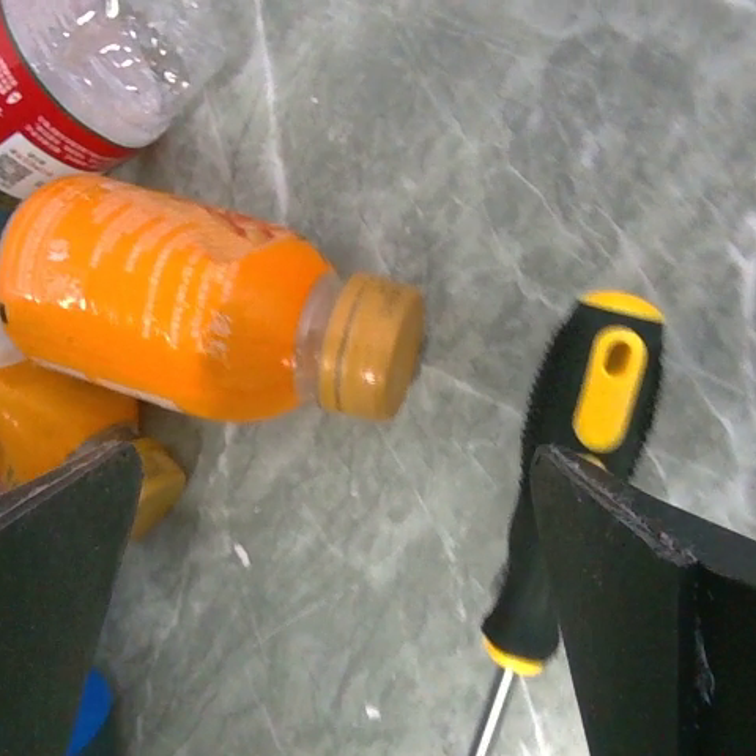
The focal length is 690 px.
Suppose the yellow-handled screwdriver at (597, 378) and the bottle at (170, 298) switched positions. On which side of the yellow-handled screwdriver at (597, 378) would the bottle at (170, 298) then be, right or left?
Right.
Suppose the image were accidentally flipped horizontally. Would the bottle at (170, 298) then show up to the right or left of the yellow-handled screwdriver at (597, 378)?
Right.
